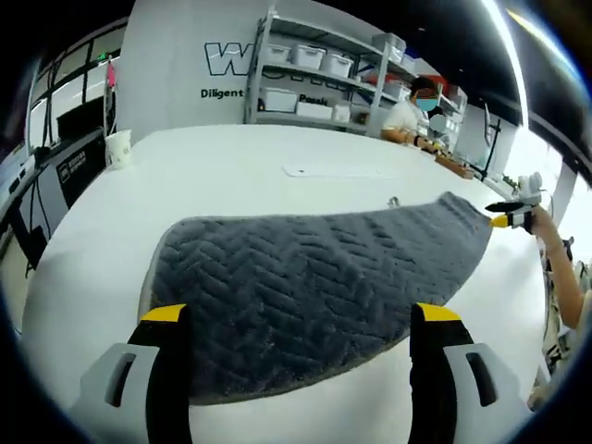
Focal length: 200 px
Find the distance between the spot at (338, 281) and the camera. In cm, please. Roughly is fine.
The spot at (338, 281) has a depth from the camera of 16 centimetres.
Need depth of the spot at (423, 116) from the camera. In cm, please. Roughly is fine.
The camera sees the spot at (423, 116) at a depth of 120 centimetres.
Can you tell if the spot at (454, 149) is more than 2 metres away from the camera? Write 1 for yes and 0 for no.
1
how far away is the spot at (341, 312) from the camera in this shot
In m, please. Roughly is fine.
The depth of the spot at (341, 312) is 0.14 metres.
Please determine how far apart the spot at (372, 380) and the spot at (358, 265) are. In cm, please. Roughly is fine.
The vector from the spot at (372, 380) to the spot at (358, 265) has a length of 11 centimetres.
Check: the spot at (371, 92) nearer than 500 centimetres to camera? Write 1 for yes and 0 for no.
1
